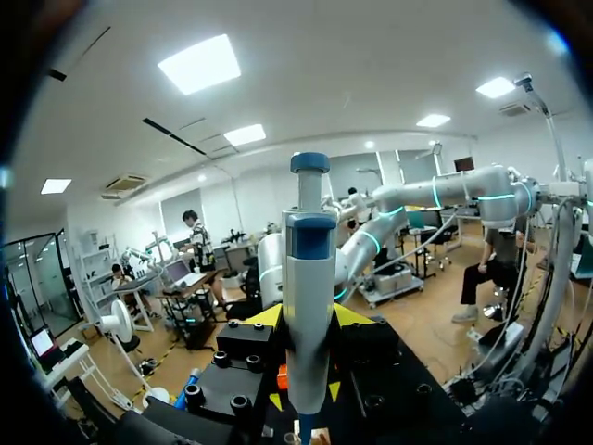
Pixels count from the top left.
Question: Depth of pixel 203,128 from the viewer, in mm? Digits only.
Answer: 2126

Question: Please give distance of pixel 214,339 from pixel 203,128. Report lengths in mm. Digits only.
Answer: 2713

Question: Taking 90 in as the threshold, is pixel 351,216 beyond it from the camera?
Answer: no

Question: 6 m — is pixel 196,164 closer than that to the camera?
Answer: yes

